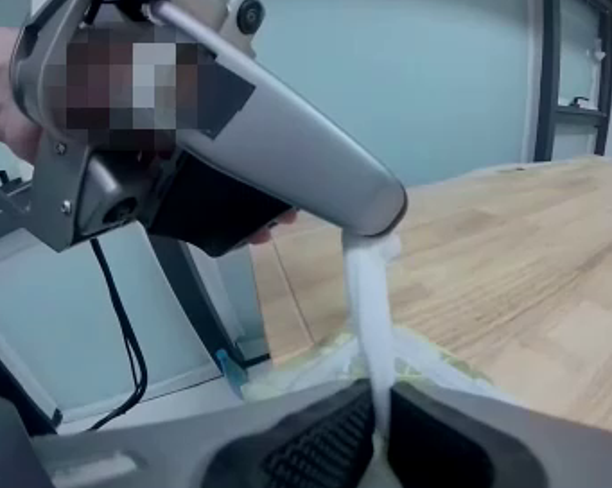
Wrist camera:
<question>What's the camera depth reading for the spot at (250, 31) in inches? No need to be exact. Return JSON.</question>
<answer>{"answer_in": 5}</answer>
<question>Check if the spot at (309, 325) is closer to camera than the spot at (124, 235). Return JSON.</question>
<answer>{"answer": true}</answer>
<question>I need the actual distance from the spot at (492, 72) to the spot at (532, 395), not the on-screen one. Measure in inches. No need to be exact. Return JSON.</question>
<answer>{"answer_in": 54}</answer>
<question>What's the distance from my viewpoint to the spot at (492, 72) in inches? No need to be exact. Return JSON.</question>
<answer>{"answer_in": 36}</answer>
